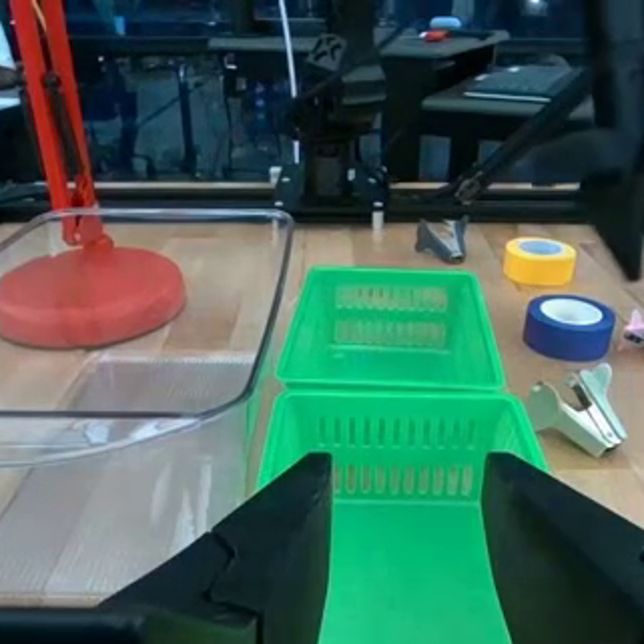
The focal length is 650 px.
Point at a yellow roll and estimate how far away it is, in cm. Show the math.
Location: (536, 257)
Edges: (506, 258), (574, 265)
Span in pixels = √((574 − 506)² + (265 − 258)²) = 68 px
Actual span ≈ 6.0 cm
Distance = focal length × actual span / span in pixels = 650 × 6.0 / 68 = 57.4 cm
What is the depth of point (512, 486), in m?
0.091
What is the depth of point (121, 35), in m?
3.094
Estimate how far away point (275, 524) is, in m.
0.076
